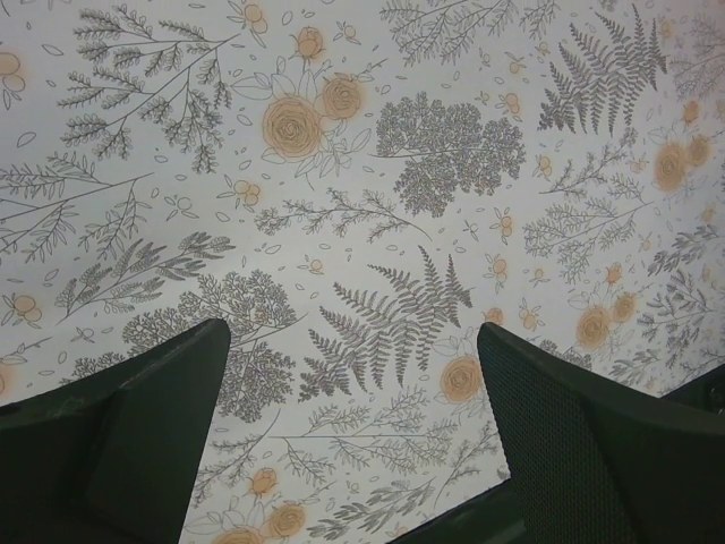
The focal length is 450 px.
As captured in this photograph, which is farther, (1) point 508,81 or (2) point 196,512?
(1) point 508,81

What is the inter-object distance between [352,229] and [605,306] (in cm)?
26.5

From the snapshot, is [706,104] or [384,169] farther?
[706,104]

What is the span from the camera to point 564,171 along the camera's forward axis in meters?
0.376

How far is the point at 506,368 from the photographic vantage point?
0.120 m

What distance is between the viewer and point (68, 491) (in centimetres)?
6.8

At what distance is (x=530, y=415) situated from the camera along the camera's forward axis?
104mm

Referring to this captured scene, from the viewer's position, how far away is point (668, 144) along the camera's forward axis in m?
0.415

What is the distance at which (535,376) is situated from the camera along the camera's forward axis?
0.100m

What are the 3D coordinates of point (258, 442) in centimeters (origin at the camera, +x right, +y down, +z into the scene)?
(-6.7, 11.8, 31.5)

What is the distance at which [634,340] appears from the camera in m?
0.437

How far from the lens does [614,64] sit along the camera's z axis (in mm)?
378

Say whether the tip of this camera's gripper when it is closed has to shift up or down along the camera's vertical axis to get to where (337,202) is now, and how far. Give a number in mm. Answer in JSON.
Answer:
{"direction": "up", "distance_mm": 69}

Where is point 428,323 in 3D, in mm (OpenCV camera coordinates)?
(59, 37, 349)

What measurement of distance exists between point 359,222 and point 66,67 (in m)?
0.196

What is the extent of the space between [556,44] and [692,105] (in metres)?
0.173

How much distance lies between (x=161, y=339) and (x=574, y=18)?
400mm

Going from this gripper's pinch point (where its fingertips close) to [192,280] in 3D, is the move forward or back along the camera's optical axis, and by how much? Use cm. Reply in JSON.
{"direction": "forward", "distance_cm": 13.4}

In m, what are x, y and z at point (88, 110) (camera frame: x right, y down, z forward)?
(-0.151, -0.094, 0.250)

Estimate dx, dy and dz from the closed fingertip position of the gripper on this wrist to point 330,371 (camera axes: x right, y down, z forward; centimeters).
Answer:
(-1.6, 5.2, 17.6)

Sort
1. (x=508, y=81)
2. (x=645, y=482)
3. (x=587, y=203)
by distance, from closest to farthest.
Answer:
(x=645, y=482) < (x=508, y=81) < (x=587, y=203)

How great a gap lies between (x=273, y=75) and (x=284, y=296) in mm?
144

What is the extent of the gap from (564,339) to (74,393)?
0.405 metres

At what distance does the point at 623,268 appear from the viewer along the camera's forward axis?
0.417 metres

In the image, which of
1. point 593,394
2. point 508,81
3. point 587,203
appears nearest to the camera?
point 593,394

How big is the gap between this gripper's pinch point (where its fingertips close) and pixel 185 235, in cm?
17.1

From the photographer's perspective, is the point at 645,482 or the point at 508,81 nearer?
the point at 645,482
